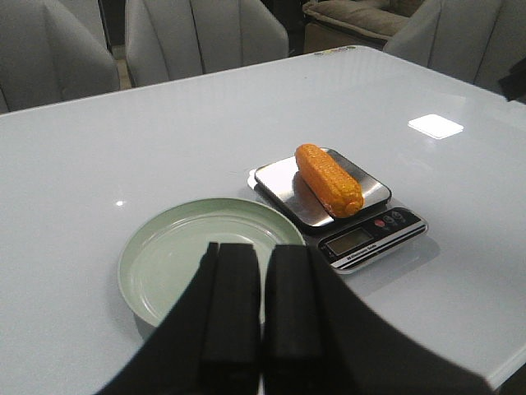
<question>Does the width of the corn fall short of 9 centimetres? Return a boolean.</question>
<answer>True</answer>
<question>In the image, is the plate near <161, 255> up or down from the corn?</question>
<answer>Down</answer>
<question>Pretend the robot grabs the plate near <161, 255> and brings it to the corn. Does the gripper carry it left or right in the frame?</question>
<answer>Right</answer>
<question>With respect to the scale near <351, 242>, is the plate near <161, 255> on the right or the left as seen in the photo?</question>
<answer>Left</answer>
